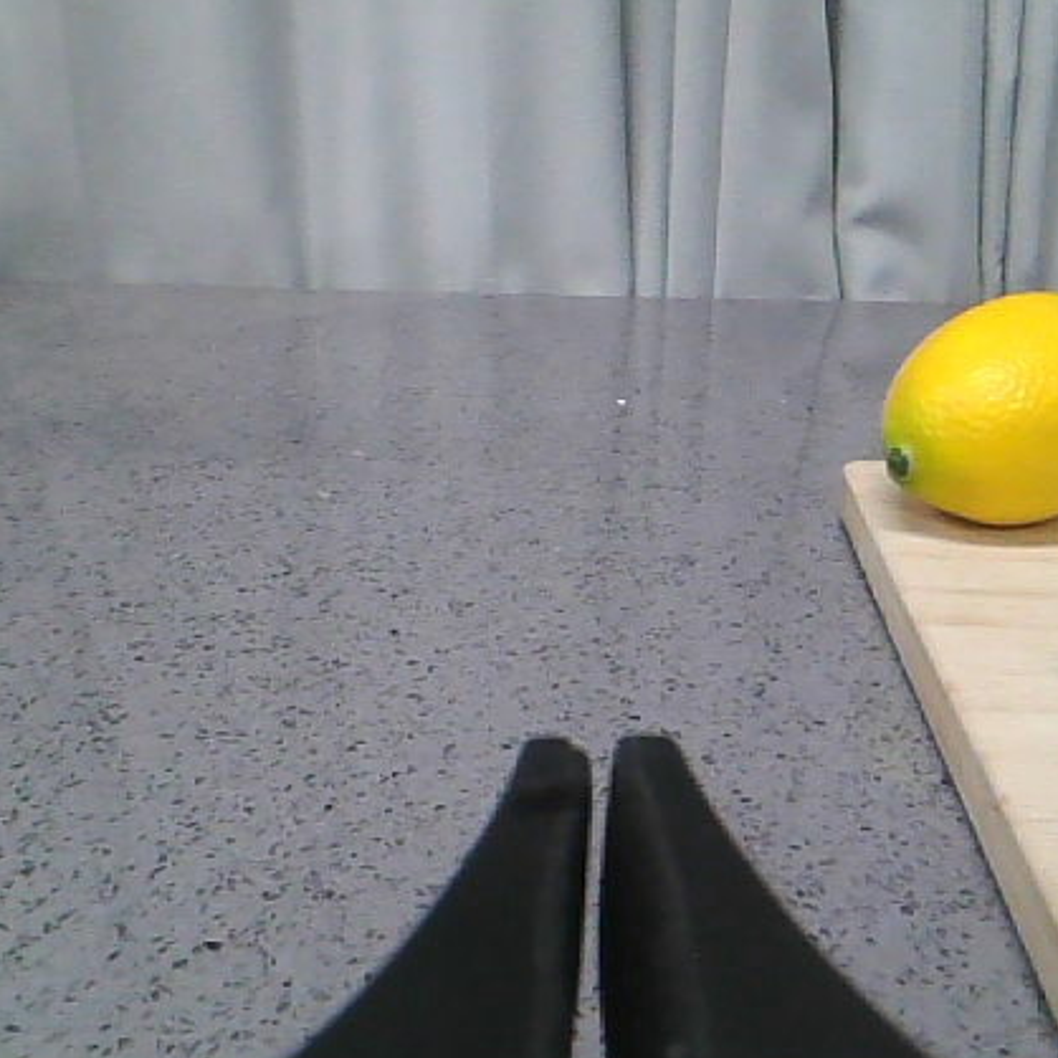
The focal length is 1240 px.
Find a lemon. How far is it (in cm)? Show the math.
Location: (1018, 408)
Edge pixels: (1021, 294), (1021, 525)
Size in the image = 525 − 294 = 231 px
Actual size ≈ 6.8 cm
Distance = focal length × actual size / size in the image = 1240 × 6.8 / 231 = 36.5 cm
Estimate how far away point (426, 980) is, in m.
0.074
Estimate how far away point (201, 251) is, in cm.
72.1
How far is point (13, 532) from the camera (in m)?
0.405
